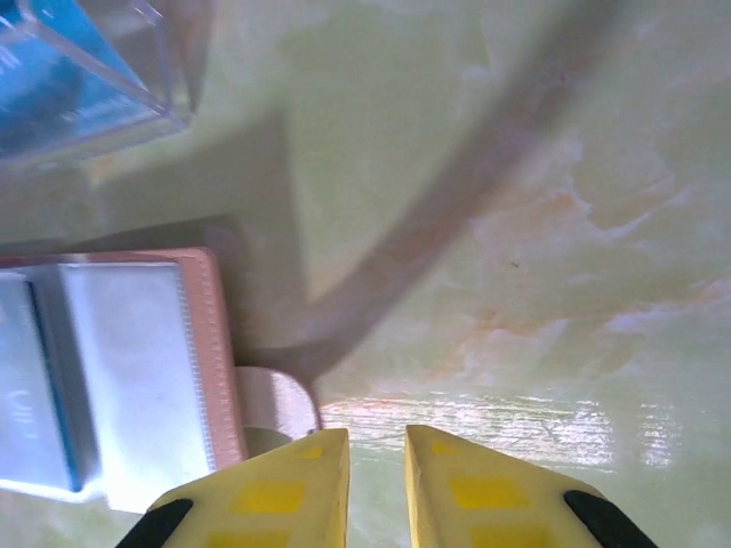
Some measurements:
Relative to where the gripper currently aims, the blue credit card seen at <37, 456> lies 13 cm to the left and 7 cm down.
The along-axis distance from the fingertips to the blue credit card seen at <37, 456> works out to 6 cm.
